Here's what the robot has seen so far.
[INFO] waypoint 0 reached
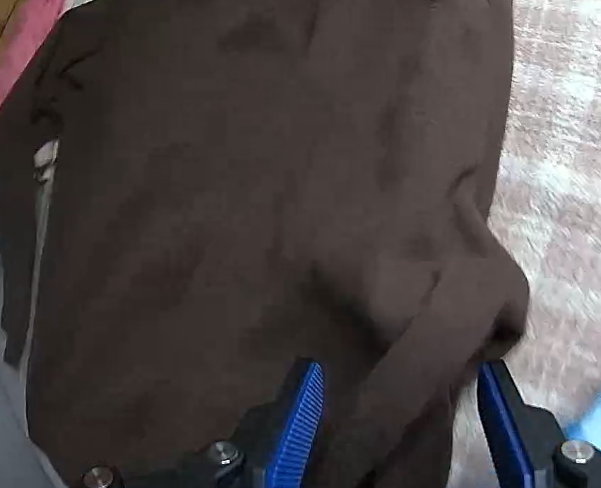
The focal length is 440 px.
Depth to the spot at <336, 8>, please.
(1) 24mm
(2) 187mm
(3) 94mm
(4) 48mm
2
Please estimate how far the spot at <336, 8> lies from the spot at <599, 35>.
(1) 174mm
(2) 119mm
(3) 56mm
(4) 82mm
2
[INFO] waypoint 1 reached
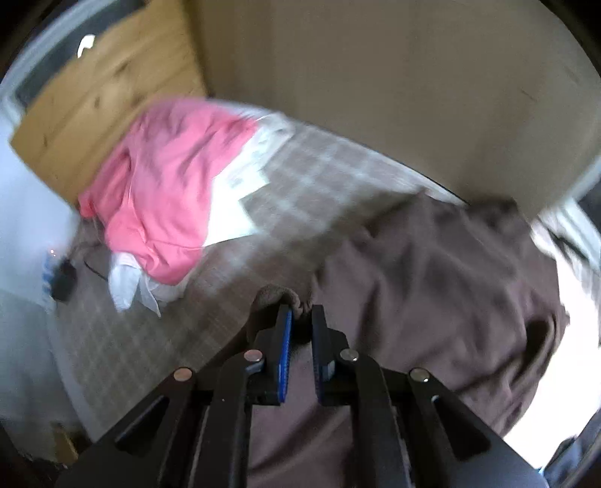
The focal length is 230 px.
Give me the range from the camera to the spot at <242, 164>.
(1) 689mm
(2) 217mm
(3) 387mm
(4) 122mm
2
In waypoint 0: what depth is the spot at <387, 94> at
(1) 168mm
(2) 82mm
1
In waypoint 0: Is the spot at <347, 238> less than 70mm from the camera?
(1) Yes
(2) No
2
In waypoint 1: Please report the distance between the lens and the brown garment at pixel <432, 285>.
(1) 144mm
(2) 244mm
1
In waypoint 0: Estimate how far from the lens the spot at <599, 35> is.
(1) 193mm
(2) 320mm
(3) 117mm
3
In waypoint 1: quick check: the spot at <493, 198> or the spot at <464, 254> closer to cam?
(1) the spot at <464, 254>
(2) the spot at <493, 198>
1
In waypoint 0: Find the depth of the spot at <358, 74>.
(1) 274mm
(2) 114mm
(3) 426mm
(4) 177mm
4
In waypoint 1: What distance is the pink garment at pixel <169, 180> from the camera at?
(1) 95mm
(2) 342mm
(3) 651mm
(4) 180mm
4
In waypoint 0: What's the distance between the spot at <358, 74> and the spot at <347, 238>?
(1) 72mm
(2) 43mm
1
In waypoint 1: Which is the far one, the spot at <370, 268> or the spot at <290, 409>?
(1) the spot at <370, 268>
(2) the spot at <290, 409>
1
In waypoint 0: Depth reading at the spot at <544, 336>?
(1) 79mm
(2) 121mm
2
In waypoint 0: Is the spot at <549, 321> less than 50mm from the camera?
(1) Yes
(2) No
2
